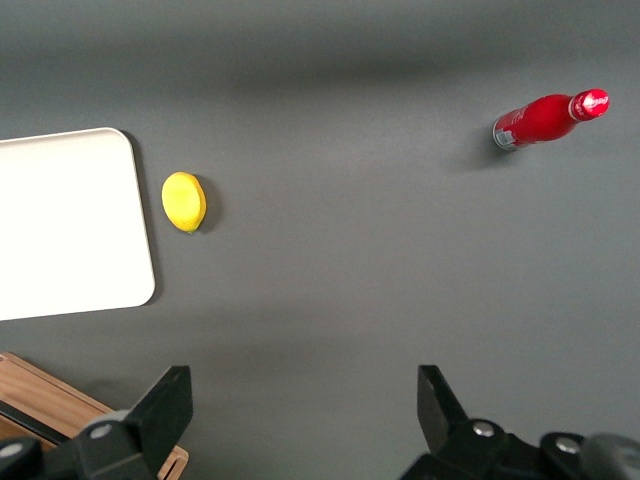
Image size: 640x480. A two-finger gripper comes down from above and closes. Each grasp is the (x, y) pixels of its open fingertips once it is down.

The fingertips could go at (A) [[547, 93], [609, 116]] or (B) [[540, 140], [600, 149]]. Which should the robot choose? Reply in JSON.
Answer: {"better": "A", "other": "misses"}

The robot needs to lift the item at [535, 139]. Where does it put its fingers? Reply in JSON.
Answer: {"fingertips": [[563, 88], [576, 134]]}

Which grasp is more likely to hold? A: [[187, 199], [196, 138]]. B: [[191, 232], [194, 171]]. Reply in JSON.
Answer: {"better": "B", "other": "finger_hits_object"}

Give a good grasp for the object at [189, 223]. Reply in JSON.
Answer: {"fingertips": [[159, 195], [218, 200]]}

